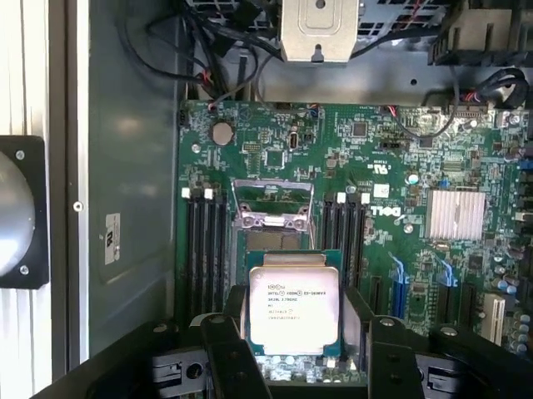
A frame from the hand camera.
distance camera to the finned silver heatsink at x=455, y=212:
28 centimeters.
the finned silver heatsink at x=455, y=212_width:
5 centimeters.
